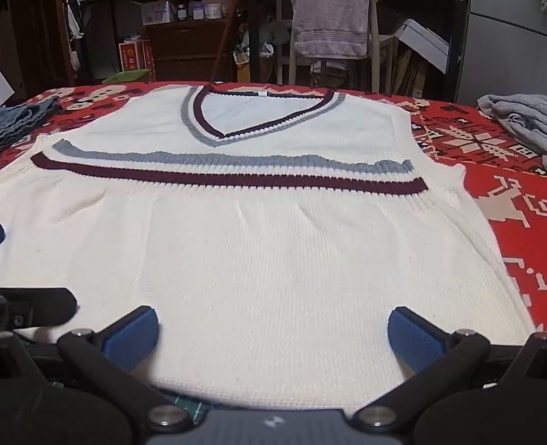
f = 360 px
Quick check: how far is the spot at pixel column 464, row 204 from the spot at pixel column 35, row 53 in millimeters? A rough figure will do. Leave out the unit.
2957
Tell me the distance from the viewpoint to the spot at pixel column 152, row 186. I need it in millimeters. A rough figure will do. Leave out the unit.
240
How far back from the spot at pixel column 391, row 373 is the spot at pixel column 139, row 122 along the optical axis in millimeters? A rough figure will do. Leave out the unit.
244
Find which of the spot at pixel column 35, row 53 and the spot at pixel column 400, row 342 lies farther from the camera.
spot at pixel column 35, row 53
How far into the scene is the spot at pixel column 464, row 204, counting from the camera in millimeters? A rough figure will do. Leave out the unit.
222
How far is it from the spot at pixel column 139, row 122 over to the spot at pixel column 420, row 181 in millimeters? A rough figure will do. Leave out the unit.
300
